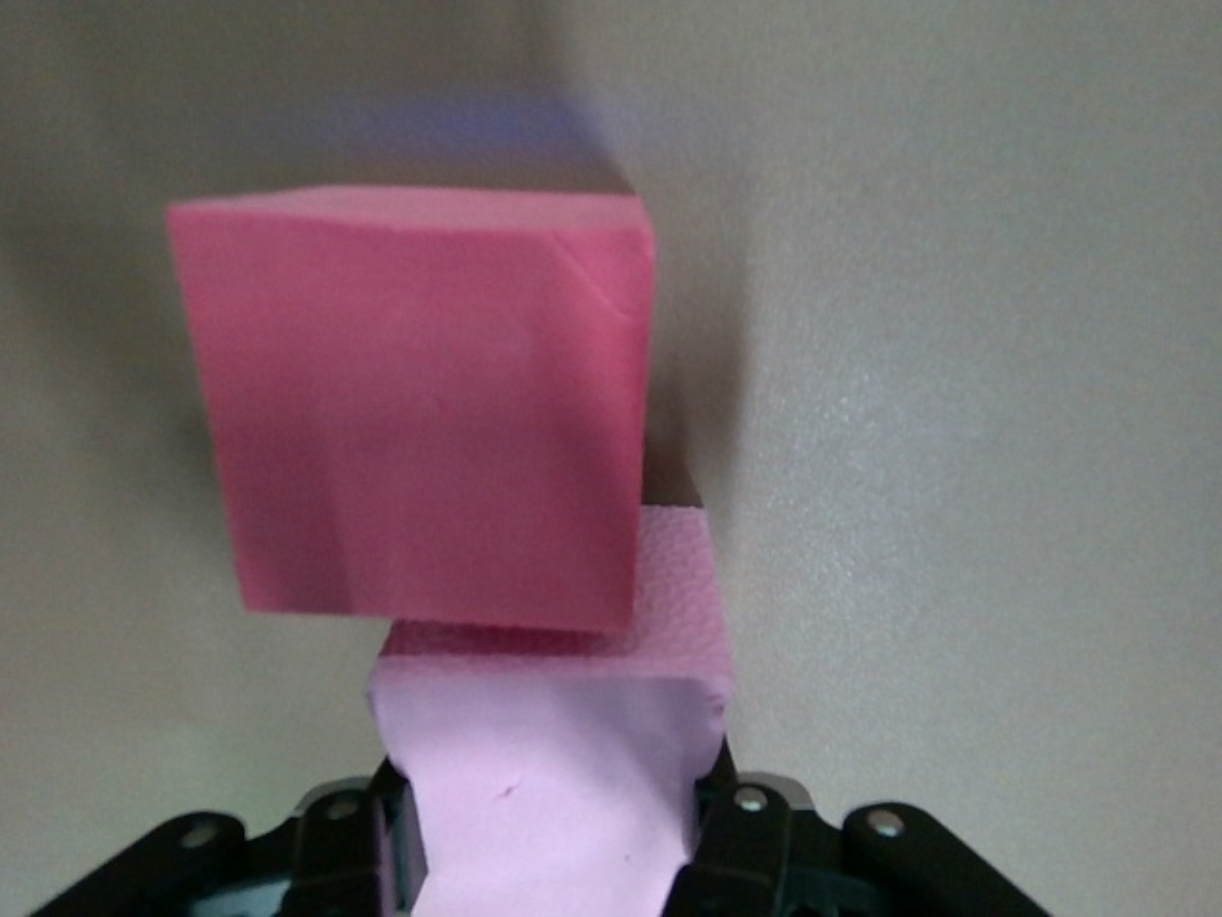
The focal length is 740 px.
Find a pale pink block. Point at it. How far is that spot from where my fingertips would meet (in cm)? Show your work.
Where the fingertips would meet: pixel (566, 730), depth ≈ 16.4 cm
Pale pink block: pixel (554, 753), depth ≈ 12.0 cm
Forward = object depth - fingertip depth = 12.0 - 16.4 = -4.4 cm
Right of the fingertips ≈ 0.1 cm
Down from the fingertips ≈ -1.2 cm
Straight-line distance = √(forward² + right² + down²) = √((-4.4)² + 0.1² + (-1.2)²) = 4.6 cm
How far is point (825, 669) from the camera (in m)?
0.186
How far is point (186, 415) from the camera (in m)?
0.162
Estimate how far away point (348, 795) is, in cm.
11.6
